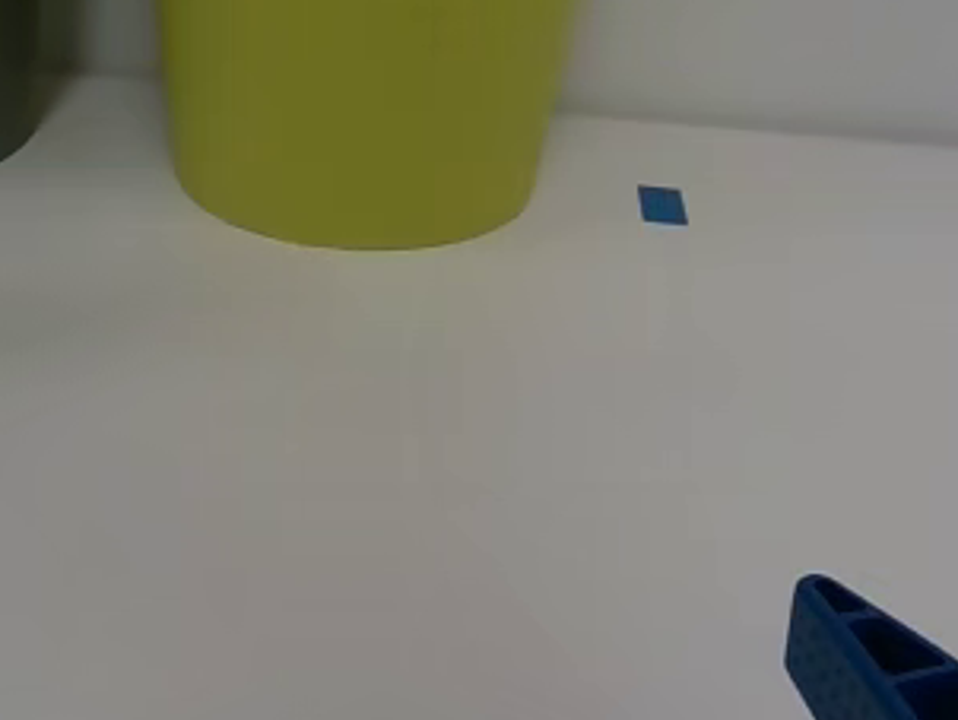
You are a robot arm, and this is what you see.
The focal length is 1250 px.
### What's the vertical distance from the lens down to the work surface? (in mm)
223 millimeters

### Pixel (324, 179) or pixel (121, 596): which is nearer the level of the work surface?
pixel (121, 596)

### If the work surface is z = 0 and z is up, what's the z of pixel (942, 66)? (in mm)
39 millimeters

